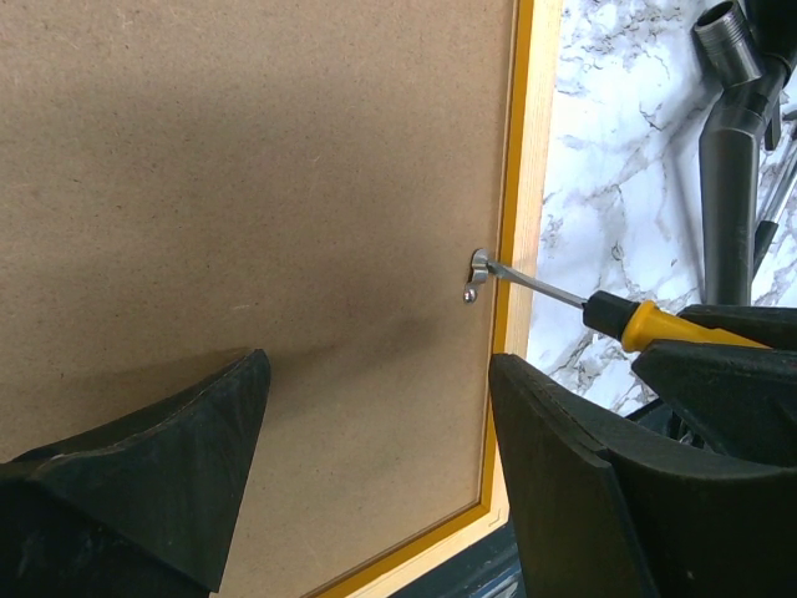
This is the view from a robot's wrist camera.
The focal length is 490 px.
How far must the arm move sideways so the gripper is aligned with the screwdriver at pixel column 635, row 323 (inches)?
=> 3.2 inches right
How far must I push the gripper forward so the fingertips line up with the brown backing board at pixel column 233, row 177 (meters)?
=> ~0.029 meters
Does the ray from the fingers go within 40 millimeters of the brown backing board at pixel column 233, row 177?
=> no
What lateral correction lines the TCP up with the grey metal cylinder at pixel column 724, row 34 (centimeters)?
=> 16.7 centimeters right
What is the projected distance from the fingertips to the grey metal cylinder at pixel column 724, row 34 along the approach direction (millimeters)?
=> ~176 millimeters
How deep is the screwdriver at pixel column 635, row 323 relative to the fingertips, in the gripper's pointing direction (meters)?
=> ~0.013 meters
